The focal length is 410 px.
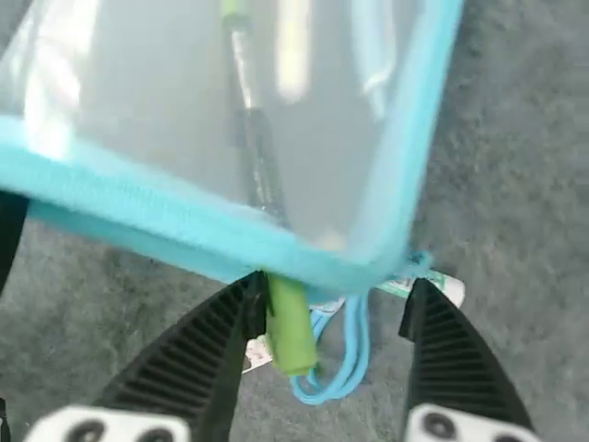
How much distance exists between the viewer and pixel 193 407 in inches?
3.21

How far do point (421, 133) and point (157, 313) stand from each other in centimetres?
16.8

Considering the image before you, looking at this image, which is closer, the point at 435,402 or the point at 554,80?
the point at 435,402

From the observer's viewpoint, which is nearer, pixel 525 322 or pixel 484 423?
pixel 484 423

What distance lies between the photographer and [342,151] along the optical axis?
0.692ft

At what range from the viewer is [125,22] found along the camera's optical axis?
0.649ft

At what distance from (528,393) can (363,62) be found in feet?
0.696

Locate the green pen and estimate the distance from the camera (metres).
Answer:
[287,322], 0.123 metres

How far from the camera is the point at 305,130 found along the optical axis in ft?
0.687

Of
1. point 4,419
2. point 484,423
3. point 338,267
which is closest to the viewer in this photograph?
point 484,423

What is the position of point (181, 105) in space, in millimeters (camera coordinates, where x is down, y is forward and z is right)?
(-57, 204, -60)

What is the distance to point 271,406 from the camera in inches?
9.56

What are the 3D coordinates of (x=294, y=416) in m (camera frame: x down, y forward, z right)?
(0.115, 0.245, -0.005)

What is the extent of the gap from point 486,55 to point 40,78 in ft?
0.716

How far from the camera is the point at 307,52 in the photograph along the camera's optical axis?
20.4 cm

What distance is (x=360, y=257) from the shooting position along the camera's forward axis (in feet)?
0.448

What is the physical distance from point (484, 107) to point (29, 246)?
0.248 m

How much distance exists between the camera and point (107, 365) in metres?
0.235
